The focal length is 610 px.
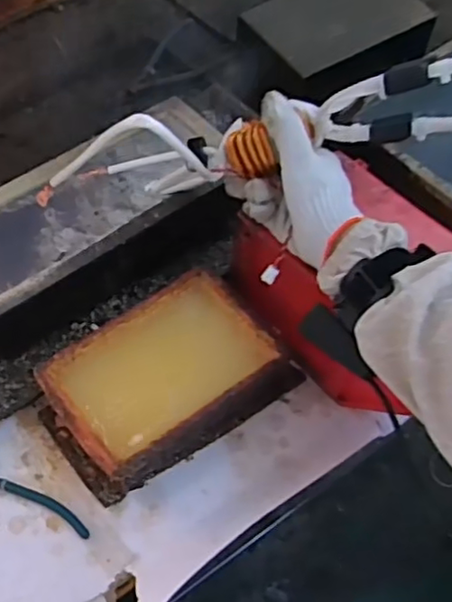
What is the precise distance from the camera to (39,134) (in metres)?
0.804

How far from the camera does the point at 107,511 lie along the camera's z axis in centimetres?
51.9

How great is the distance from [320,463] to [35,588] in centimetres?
27.5

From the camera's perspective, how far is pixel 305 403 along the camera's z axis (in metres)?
0.596

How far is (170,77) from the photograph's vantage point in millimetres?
857

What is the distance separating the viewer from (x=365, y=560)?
4.043 feet

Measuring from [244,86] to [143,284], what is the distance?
243 mm

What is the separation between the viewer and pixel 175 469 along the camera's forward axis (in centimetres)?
55.2

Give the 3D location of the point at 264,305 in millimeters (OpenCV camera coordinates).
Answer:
(34, 8, 571)

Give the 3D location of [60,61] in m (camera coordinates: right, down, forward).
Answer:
(-0.237, -0.330, 0.896)

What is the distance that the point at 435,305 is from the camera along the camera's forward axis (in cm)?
40.5

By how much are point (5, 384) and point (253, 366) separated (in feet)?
0.821

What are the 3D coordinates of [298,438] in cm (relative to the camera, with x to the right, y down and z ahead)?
(6.7, 13.3, 57.3)

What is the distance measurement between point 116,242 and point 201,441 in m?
0.208

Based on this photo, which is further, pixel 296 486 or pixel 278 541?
pixel 278 541

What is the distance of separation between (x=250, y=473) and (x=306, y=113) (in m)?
0.316

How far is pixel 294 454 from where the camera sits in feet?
1.837

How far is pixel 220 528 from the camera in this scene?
1.628 feet

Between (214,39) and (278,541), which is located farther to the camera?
(278,541)

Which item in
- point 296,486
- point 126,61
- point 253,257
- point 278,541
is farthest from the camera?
point 278,541

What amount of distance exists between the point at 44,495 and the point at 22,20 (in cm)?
77.5

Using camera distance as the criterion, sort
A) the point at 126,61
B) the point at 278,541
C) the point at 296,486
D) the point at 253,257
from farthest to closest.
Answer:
the point at 278,541
the point at 126,61
the point at 253,257
the point at 296,486

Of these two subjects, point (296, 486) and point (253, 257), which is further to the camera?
point (253, 257)
